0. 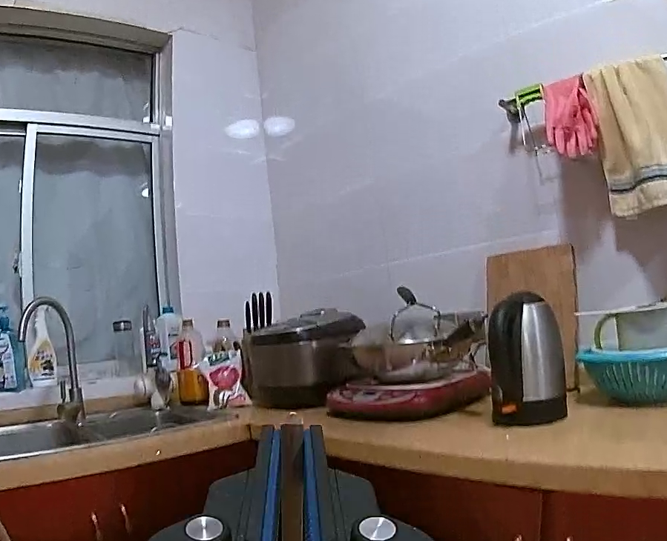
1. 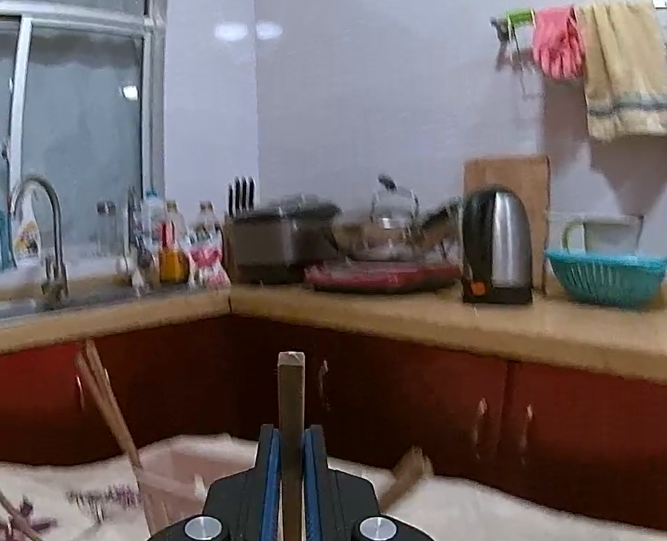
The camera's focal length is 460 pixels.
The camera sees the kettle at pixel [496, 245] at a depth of 82.0 centimetres.
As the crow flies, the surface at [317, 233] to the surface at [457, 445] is 71.8 centimetres.
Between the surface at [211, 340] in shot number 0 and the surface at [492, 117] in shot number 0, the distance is 109.7 centimetres.
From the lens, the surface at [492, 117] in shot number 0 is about 120.2 centimetres away.
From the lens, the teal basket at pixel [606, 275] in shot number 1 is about 78.1 centimetres away.
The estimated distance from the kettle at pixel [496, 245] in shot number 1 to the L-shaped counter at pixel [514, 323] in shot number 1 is 18.7 centimetres.
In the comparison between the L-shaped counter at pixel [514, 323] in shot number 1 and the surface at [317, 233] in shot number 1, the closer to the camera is the L-shaped counter at pixel [514, 323] in shot number 1.
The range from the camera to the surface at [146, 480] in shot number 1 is 31.5 centimetres.
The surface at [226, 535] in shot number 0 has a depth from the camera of 7.0 centimetres.
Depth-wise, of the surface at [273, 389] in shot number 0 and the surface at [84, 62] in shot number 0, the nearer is the surface at [273, 389] in shot number 0.
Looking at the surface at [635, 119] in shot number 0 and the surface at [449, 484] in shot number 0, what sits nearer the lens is the surface at [449, 484] in shot number 0.
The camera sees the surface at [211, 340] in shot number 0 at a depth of 142.5 centimetres.
